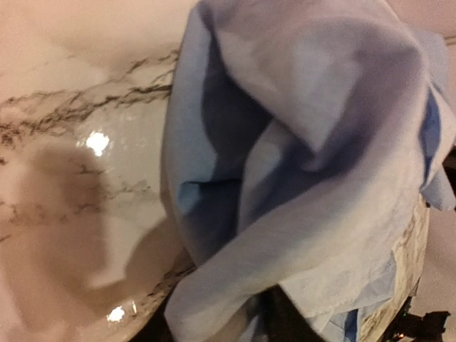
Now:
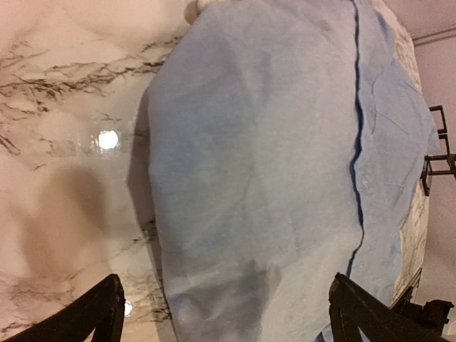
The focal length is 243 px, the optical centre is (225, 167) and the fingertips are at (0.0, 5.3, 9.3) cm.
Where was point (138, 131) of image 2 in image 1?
[127, 186]
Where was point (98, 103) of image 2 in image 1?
[71, 150]
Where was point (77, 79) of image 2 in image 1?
[41, 116]
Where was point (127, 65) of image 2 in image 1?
[109, 92]
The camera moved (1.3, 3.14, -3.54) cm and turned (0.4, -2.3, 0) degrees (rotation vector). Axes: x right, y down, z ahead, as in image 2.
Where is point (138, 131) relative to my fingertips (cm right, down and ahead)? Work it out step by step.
In image 1: (127, 186)
Lens distortion: small
Corrected for the turn = (127, 186) rotated by (-0.4, 2.3, 0) degrees = (138, 187)
Parallax in y = 187 - 131 = 56 px
Pixels from centre = 187 - 167 = 20 px
Depth = (focal length × move down - pixels from centre × move ahead) / parallax = (243 × 3.14 - 20 × (-3.54)) / 56 = (763.02 - (-70.8)) / 56 = 833.82 / 56 = 14.9 cm
Right of the camera ≈ -5.6 cm
Down from the camera ≈ -2.3 cm
From the fingertips = (right, down, depth) - fingertips = (-5.6, -2.3, 14.9) - (0.0, 5.3, 9.3) = (-5.6, -7.6, 5.6) cm
Between the fingers? no
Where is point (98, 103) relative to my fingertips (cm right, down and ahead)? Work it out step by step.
In image 1: (71, 150)
Lens distortion: too large to triangulate
Estimated depth ≈ 12.8 cm
Right of the camera ≈ -7.6 cm
Down from the camera ≈ -3.8 cm
From the fingertips = (right, down, depth) - fingertips = (-7.6, -3.8, 12.8) - (0.0, 5.3, 9.3) = (-7.6, -9.1, 3.5) cm
Between the fingers? no
